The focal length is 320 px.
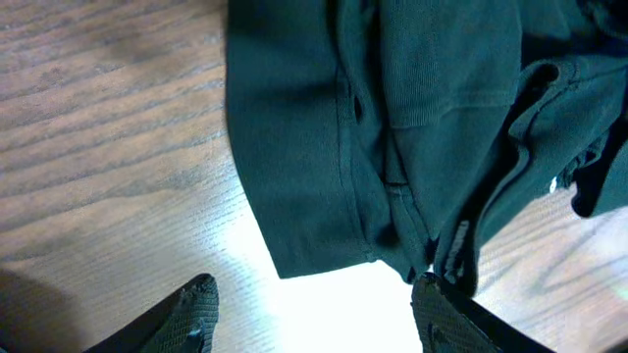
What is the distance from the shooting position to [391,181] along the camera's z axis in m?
0.187

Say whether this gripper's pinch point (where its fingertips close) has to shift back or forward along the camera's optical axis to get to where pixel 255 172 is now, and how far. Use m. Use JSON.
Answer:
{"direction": "forward", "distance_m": 0.092}

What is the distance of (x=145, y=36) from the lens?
0.155 metres

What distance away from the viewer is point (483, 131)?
0.163 meters

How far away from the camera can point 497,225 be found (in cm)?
20.1

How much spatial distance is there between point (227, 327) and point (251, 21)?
0.649ft

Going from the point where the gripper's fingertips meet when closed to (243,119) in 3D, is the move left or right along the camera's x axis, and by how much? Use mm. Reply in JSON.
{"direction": "left", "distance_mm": 39}

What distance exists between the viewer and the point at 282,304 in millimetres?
228

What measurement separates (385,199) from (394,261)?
0.161 ft

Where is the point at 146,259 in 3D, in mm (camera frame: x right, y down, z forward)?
(-104, 50, 193)

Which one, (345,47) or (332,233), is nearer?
(345,47)

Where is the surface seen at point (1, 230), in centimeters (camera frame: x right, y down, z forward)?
(-16.9, 2.9, 16.9)

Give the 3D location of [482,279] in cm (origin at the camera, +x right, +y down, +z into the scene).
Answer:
(14.0, 8.7, 26.8)

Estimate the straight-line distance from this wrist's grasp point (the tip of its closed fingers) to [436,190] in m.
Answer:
0.109

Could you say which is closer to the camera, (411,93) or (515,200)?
(411,93)

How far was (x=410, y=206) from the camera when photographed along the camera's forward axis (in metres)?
0.185

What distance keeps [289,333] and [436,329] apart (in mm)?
184

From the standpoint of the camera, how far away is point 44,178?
0.166 metres

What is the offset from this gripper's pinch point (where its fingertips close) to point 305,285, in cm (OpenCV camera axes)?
(-0.7, 4.4, 13.2)

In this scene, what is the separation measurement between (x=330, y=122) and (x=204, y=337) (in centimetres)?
12.6

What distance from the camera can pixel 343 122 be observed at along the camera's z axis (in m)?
0.179

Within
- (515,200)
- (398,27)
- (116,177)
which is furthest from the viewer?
(515,200)

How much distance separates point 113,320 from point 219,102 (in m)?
0.156

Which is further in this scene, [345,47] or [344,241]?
[344,241]

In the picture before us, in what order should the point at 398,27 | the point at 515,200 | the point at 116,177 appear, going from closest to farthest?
the point at 398,27, the point at 116,177, the point at 515,200

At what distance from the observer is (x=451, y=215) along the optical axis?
7.34 inches

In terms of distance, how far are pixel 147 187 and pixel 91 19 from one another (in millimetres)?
87
